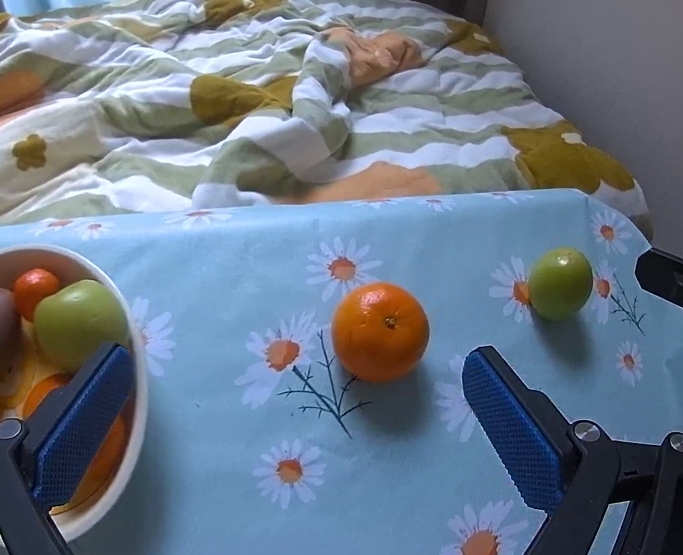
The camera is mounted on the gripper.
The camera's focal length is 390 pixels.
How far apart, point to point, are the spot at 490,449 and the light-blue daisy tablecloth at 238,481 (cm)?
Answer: 15.7
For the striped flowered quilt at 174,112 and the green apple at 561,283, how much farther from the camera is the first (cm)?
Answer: 30.5
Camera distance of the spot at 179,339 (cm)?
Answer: 23.4
